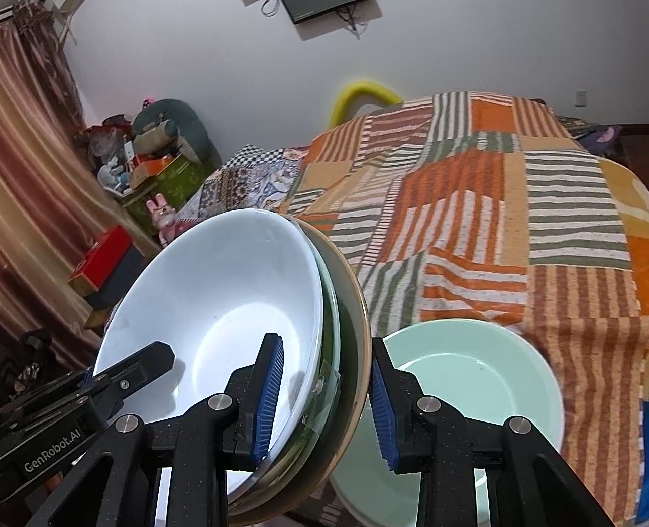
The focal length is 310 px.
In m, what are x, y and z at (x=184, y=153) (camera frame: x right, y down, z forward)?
(-0.784, -0.621, 1.542)

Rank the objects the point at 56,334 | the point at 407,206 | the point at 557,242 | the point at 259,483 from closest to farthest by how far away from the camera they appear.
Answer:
the point at 259,483 < the point at 557,242 < the point at 407,206 < the point at 56,334

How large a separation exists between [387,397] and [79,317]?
5.690 ft

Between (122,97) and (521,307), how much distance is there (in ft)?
7.35

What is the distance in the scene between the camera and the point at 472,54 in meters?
1.13

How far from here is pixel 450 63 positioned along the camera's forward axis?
1193mm

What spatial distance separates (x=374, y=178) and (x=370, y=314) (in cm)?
34.9

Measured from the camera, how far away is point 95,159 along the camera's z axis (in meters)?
1.52

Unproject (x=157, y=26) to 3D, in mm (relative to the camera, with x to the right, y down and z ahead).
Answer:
(-922, -1339, 1169)

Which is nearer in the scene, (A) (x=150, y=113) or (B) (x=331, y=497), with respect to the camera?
(B) (x=331, y=497)

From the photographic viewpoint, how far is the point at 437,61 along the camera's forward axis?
3.934 ft

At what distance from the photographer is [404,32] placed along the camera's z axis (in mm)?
1132

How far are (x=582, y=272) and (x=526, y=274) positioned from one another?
0.07 m

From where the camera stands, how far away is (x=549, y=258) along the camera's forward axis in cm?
26.4

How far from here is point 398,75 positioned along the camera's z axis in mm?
1296

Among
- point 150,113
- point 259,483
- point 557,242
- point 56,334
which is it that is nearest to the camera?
point 259,483

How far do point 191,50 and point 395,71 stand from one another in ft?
3.59

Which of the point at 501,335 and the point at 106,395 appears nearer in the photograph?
the point at 106,395

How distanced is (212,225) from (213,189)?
0.95m

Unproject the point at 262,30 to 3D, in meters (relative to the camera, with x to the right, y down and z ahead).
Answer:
(-0.302, -1.162, 1.205)

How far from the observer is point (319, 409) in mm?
90

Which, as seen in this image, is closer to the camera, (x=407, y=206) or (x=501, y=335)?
(x=501, y=335)

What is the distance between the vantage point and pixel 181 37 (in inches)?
48.38
